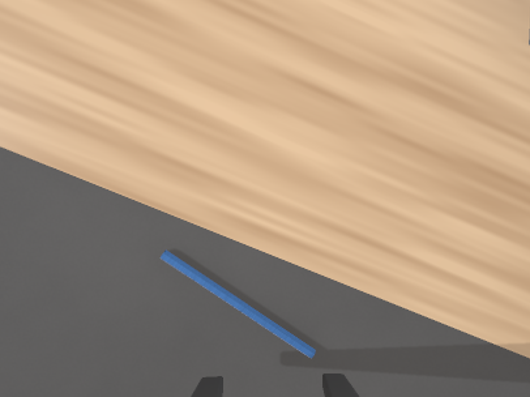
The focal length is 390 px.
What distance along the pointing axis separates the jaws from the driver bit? ~10 millimeters
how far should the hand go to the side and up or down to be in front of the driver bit Left: 11 millimeters, up: 19 millimeters
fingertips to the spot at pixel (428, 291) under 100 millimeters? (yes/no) Yes
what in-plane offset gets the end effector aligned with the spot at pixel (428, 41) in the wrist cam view Right: 45 millimeters, up: 98 millimeters
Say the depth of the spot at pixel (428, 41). ~114 millimeters
